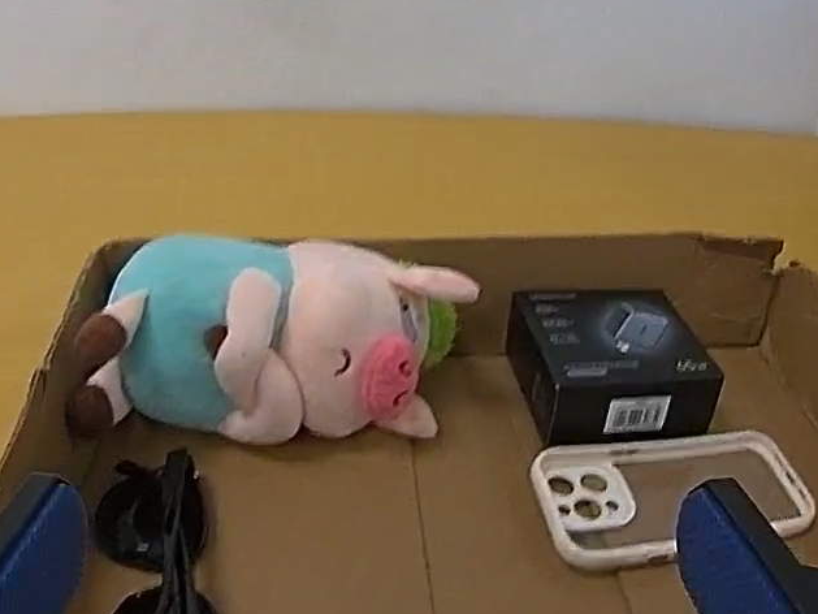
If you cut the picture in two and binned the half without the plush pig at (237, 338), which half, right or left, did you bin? Right
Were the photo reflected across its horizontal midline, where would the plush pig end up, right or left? Left
